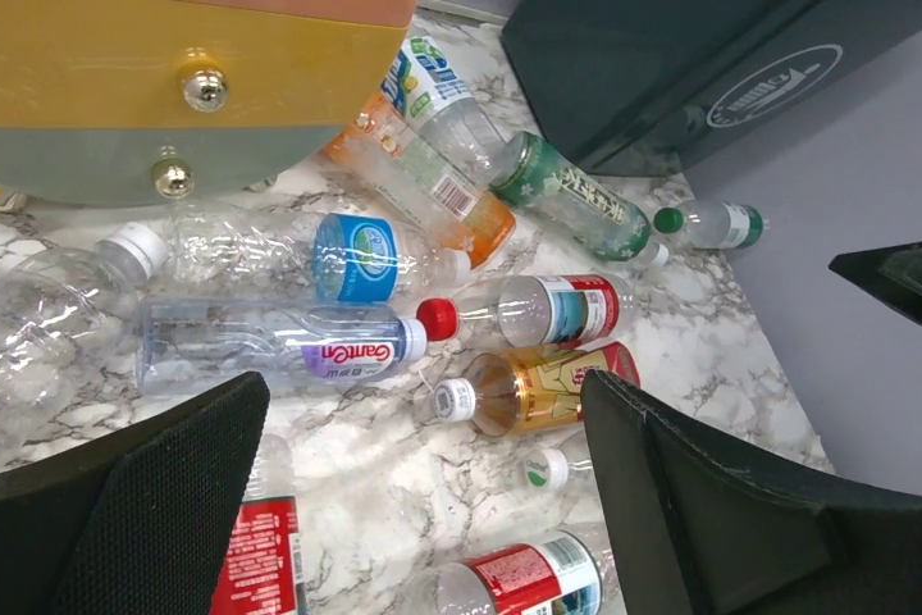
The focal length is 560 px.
TCP approach distance the red cap ... 0.179 m.
